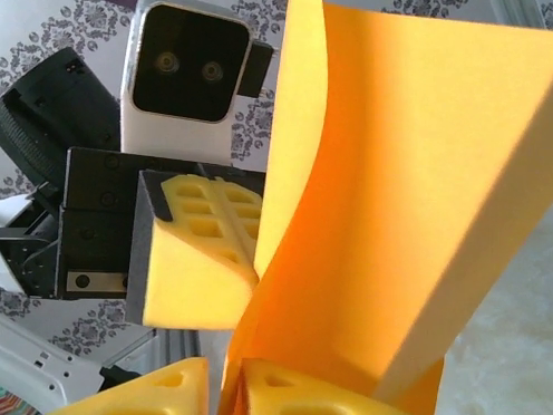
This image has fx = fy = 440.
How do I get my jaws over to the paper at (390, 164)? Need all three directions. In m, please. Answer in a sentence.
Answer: The TCP reaches the paper at (390, 164) after a tool-frame translation of 0.033m to the right, 0.043m up and 0.015m forward.
